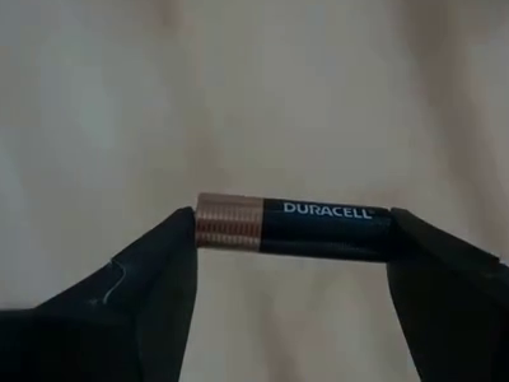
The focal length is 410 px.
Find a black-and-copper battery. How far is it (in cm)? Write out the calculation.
Pixel: (279, 227)
Edges: (295, 255), (300, 202)
Span in pixels = √((300 − 295)² + (255 − 202)²) = 53 px
True span ≈ 1.3 cm
Depth = focal length × true span / span in pixels = 410 × 1.3 / 53 = 10.1 cm
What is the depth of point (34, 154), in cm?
18.9
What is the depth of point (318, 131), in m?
0.209
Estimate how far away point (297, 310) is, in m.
0.207
